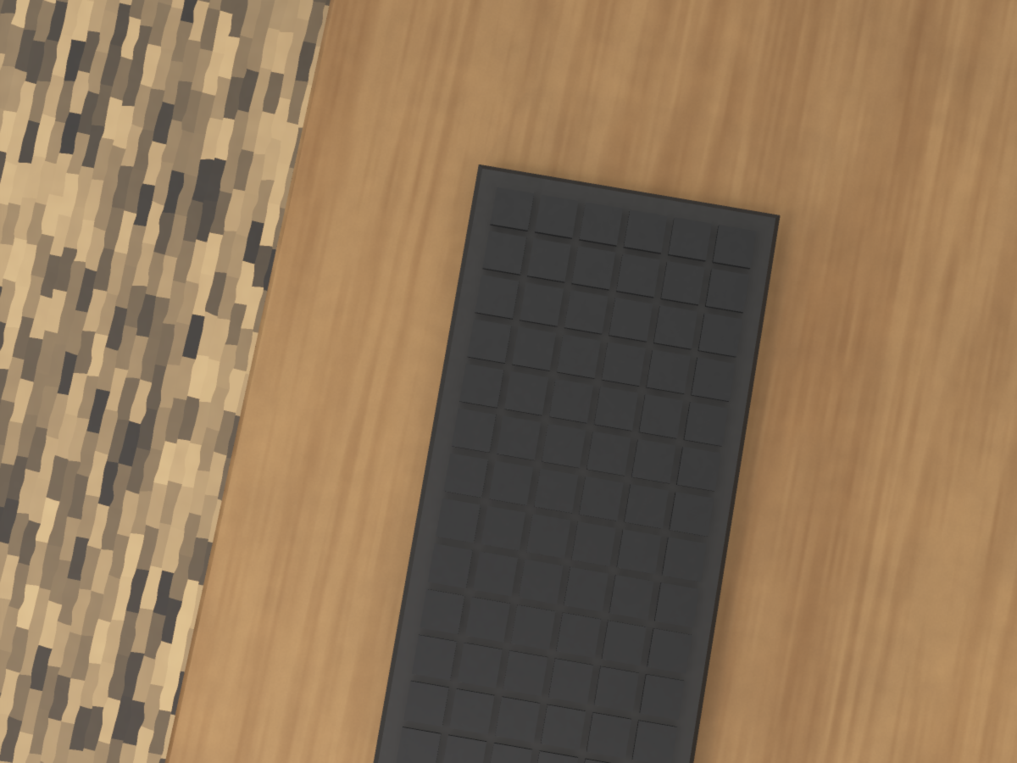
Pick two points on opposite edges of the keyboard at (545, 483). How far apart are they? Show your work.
True span ≈ 12.9 cm
Edges: (426, 463), (732, 515)
Apparent span = sqrt((732 - 426)^2 + (515 - 463)^2) = 310 px
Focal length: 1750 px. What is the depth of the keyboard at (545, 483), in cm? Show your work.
Distance from the camera = focal length * true span / apparent span = 1750 * 12.9 / 310 = 72.8 cm
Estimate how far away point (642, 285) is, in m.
0.733
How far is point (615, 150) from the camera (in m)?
0.756
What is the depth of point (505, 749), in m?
0.714
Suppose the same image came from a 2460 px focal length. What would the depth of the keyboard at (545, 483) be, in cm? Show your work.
Distance from the camera = focal length * true span / apparent span = 2460 * 12.9 / 310 = 102.4 cm
